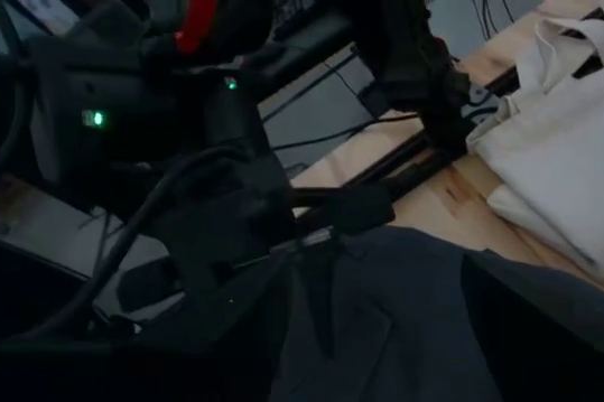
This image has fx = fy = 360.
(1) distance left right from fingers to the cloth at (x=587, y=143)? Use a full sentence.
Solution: The horizontal offset in the image from the tool tip to the cloth at (x=587, y=143) is 270mm to the right.
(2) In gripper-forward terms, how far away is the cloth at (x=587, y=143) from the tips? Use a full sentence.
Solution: Projected onto the approach axis, the distance from the fingertips to the cloth at (x=587, y=143) comes to 309mm.
